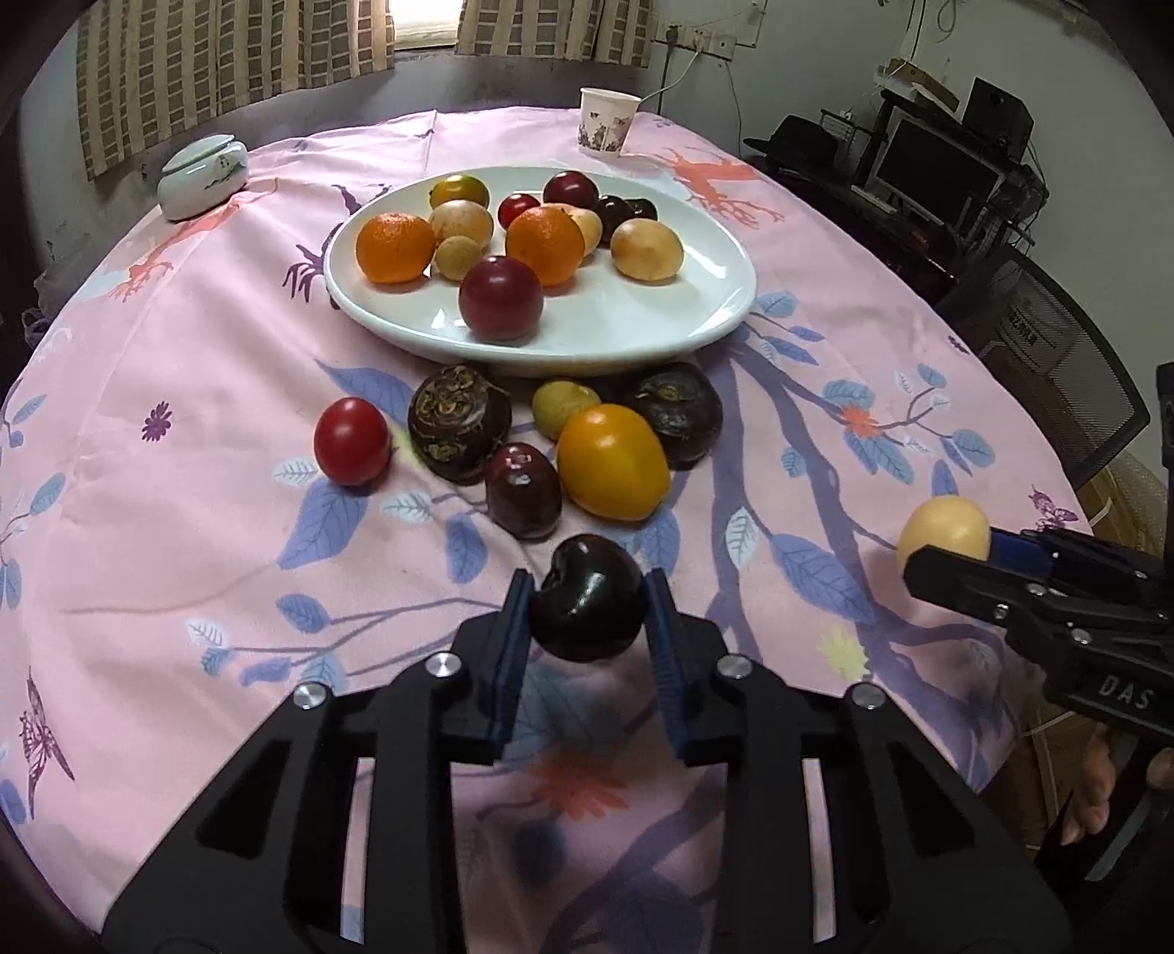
### With only the camera's flash lighting them and equally reflective surfaces, which should I tell someone will look brighter, the dark red plum seen at (501,299) or the paper cup seen at (606,123)?
The dark red plum

### With the gripper at the image centre, which of its sides is less likely to bump the red tomato seen at (351,441), right or left?
Right

